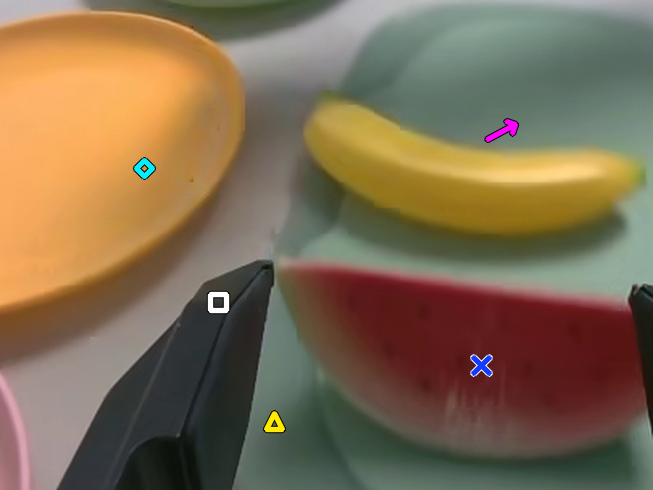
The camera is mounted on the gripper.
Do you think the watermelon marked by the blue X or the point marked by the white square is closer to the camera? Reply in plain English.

The closer one is the point marked by the white square.

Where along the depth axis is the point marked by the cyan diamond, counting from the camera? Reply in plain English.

30.0 cm or so.

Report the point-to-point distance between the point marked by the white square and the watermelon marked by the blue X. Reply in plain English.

I get 9.0 cm.

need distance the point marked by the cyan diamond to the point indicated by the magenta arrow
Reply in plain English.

It comes to 17.6 cm.

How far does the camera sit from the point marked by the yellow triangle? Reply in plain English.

21.4 cm or so.

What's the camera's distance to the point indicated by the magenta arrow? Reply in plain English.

I'd estimate 30.6 cm.

